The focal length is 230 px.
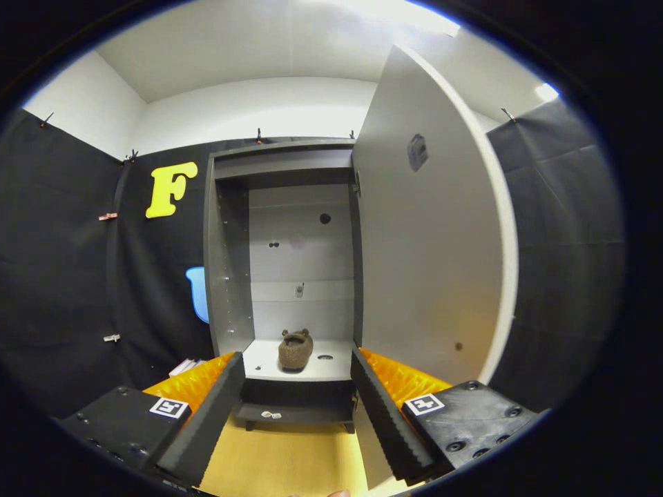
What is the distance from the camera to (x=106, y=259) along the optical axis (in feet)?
2.032

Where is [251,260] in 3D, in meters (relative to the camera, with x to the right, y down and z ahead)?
(-0.273, 0.046, 0.736)

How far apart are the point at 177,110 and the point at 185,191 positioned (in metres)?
0.734

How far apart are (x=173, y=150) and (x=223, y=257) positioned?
0.811 meters

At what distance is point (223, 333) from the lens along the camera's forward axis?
46.0 cm

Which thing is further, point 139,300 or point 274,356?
point 139,300

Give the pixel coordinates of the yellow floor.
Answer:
[280,462]

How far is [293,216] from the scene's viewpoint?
0.759m

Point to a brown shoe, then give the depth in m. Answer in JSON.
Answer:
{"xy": [294, 349], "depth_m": 0.504}

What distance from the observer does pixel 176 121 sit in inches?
33.36

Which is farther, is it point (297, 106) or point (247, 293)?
point (297, 106)

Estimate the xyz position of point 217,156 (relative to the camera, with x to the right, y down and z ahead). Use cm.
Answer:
(-27.6, -27.4, 47.6)

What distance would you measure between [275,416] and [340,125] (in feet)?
4.835

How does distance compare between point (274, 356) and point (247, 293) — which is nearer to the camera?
point (274, 356)

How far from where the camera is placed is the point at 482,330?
0.123 meters

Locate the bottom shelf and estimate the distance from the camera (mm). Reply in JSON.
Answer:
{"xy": [265, 368], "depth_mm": 487}

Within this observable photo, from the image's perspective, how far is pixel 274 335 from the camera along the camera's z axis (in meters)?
0.719

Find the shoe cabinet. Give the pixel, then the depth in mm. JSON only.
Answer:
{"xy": [228, 276], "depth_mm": 534}

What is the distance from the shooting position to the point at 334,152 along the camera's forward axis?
51.7cm

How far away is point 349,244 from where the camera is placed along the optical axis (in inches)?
29.81

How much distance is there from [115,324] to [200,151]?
1000 millimetres
